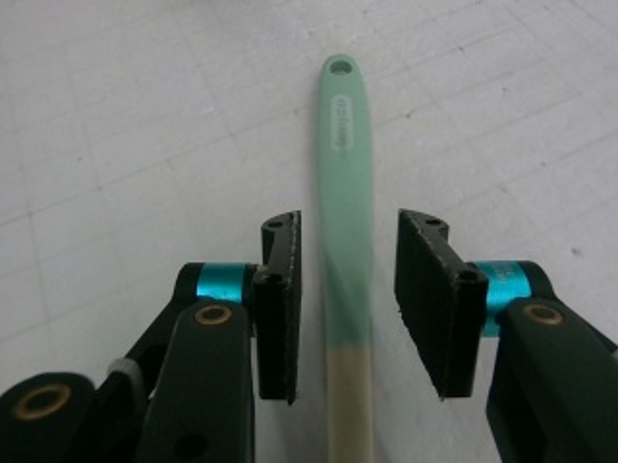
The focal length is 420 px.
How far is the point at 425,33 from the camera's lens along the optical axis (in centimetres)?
16.8

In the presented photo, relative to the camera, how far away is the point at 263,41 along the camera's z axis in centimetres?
17.0

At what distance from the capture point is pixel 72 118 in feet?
0.509

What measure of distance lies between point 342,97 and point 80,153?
0.310ft

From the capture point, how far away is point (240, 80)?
0.526ft

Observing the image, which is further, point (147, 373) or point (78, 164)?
point (78, 164)

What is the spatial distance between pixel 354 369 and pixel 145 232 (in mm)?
78

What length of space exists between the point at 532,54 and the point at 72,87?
0.179 meters

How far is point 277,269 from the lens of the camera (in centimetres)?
7.3

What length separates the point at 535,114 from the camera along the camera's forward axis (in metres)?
0.147

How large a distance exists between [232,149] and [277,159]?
1.6 centimetres

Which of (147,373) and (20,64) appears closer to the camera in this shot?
(147,373)

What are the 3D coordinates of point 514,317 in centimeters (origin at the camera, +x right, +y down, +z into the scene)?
(3.1, 1.3, 6.4)

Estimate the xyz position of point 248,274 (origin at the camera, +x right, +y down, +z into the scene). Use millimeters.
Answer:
(-11, 8, 76)

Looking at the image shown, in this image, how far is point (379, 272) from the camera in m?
0.110

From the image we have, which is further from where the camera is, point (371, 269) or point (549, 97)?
point (549, 97)

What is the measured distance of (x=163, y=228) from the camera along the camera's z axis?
13.3cm

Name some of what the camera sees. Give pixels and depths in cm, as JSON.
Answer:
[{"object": "mint-green handle", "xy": [342, 145], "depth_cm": 12.5}]
